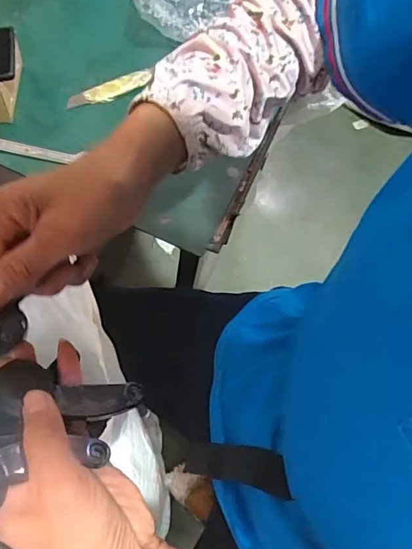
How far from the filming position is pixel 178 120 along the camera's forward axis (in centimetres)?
28.6

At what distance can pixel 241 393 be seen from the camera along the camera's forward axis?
467 mm

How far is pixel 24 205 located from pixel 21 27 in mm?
469

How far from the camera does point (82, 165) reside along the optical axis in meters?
0.257

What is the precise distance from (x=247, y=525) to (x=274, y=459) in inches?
3.11

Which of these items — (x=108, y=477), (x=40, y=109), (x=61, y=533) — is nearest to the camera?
(x=61, y=533)

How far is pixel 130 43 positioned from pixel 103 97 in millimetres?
106

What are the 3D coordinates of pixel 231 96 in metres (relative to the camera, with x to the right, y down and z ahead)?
(0.012, -0.112, 0.304)

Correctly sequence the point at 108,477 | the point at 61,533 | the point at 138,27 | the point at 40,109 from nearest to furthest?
1. the point at 61,533
2. the point at 108,477
3. the point at 40,109
4. the point at 138,27

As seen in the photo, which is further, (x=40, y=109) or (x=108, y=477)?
(x=40, y=109)

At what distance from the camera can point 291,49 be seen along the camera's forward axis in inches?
12.90

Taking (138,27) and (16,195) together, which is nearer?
(16,195)

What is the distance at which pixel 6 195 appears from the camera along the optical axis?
24.4cm

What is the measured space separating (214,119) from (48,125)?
31.1 centimetres

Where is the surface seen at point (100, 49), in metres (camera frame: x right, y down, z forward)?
(-0.143, -0.296, 0.606)

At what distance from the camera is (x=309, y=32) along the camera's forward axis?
329mm

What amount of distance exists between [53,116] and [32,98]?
0.036 metres

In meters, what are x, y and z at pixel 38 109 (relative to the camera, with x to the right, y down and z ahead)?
(-0.204, -0.198, 0.540)

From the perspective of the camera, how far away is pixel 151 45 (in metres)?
0.618

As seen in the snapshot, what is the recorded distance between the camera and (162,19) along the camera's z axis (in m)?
0.609

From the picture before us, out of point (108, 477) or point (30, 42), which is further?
point (30, 42)

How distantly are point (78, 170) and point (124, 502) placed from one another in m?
0.187

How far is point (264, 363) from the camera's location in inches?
17.85
